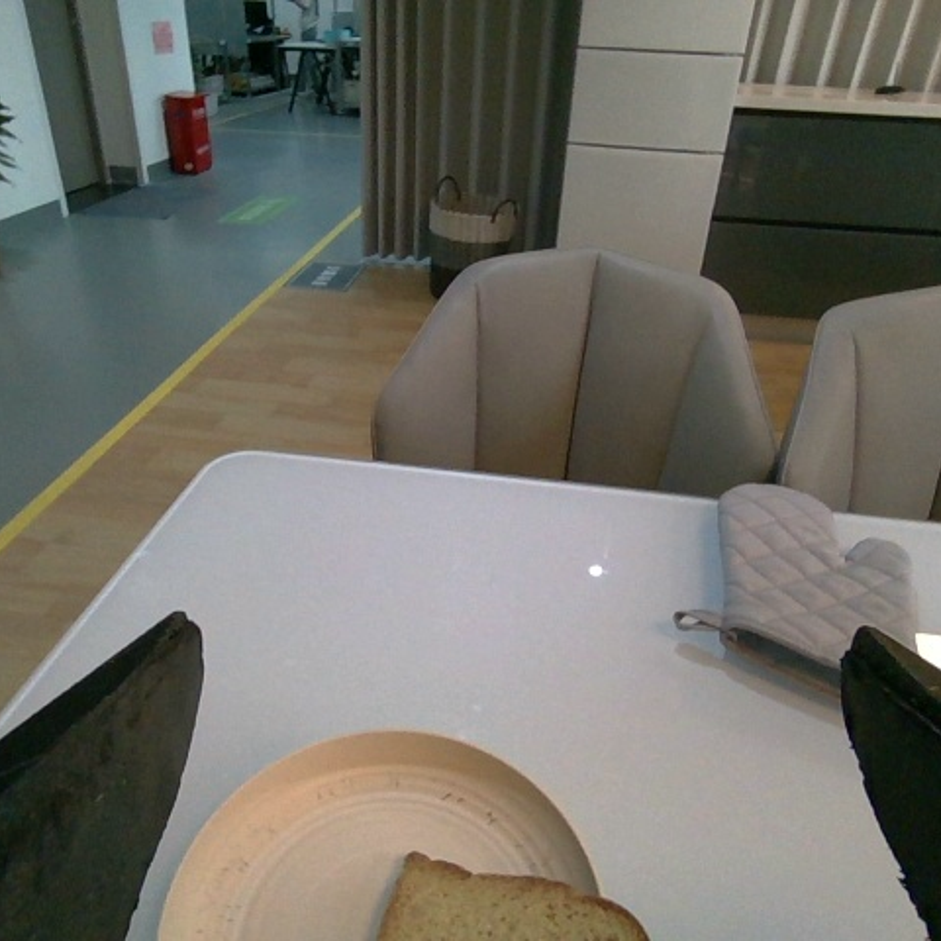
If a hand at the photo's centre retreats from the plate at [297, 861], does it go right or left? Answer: right
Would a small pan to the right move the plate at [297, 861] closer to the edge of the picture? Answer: yes
